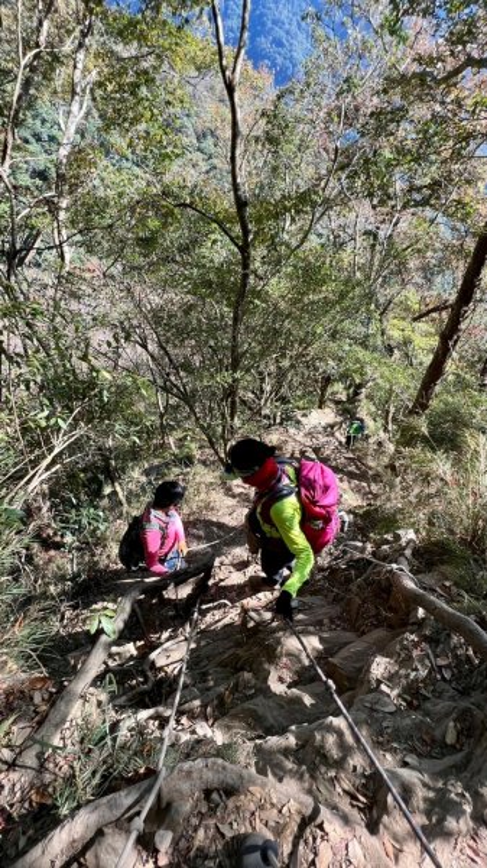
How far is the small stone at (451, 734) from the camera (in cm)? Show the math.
Endpoints: (452, 720), (448, 746)
Actual span: about 13.8 cm
Span in the image = sqrt((452 - 448)^2 + (746 - 720)^2) = 26 px
Focal length: about 450 px
Depth = focal length * actual span / span in the image = 450 * 13.8 / 26 = 238.8 cm
